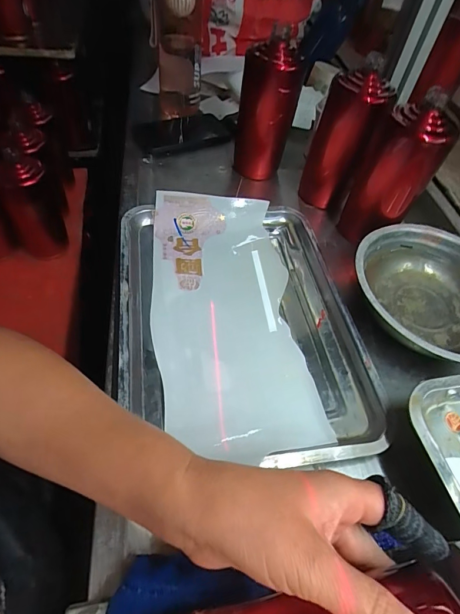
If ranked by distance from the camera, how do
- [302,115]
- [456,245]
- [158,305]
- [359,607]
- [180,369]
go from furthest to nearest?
1. [302,115]
2. [456,245]
3. [158,305]
4. [180,369]
5. [359,607]

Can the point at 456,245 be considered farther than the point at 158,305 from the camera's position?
Yes

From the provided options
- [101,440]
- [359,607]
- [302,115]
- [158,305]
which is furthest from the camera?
[302,115]

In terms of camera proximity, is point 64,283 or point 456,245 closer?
point 456,245

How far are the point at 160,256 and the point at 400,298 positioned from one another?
30.9 cm

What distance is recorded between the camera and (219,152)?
636mm

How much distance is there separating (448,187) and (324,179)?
0.223 metres

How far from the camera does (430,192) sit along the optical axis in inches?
21.76

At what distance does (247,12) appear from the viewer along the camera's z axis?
747mm

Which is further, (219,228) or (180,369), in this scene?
(219,228)

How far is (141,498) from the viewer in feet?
0.580

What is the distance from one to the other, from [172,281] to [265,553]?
31.7 cm

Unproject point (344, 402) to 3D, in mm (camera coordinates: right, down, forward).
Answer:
(117, 97, 361)

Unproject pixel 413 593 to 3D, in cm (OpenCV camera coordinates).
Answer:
(9.3, 14.4, 17.9)

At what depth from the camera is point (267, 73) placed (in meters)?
0.503

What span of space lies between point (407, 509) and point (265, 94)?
532 millimetres

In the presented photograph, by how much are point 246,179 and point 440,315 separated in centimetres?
36.2

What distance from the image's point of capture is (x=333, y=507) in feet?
0.602

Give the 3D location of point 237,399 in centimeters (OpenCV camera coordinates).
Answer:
(0.8, 9.1, 34.9)

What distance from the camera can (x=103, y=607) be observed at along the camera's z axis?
0.219 m

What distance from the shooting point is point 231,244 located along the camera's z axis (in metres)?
0.477

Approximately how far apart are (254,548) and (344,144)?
52.0 cm

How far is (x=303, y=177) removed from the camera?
0.568m
